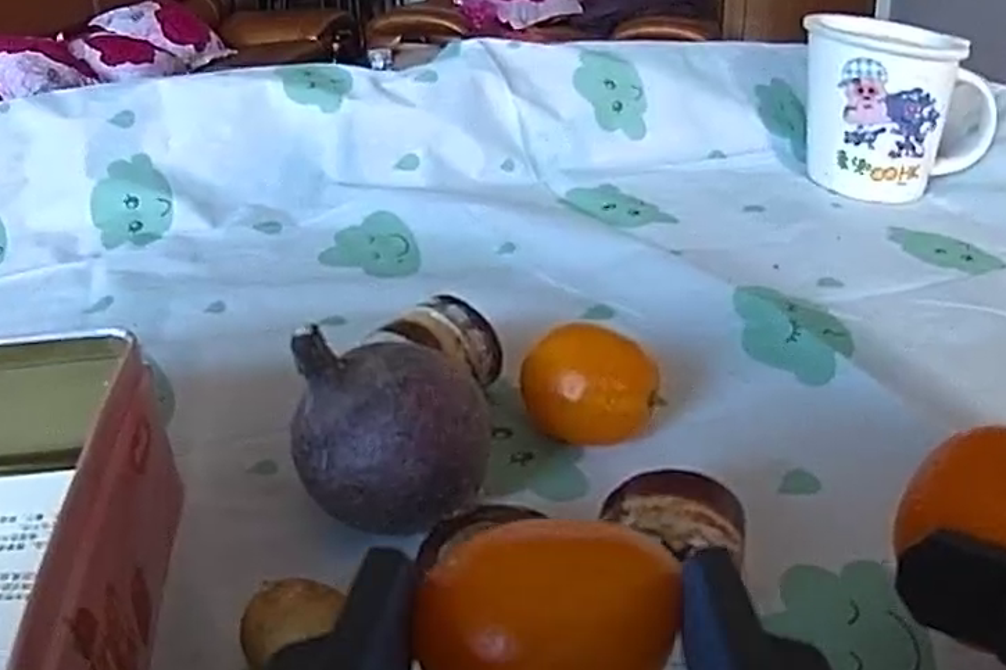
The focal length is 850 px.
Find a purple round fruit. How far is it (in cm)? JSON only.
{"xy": [389, 444], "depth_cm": 18.9}
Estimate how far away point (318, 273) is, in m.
0.350
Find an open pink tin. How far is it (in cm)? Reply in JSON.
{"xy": [95, 520], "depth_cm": 15.1}
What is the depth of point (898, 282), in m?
0.354
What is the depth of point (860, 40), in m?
0.410
